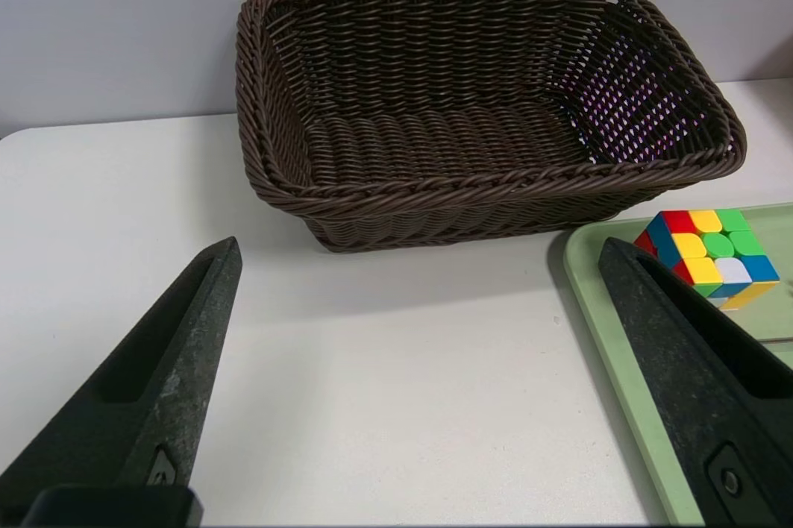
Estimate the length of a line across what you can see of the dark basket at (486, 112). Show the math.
Actual size ≈ 29.9 cm
Opposite edges: (239, 126), (742, 126)
Apparent size = 742 - 239 = 503 px
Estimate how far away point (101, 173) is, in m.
0.383
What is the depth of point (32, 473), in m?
0.061
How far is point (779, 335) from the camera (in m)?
0.321
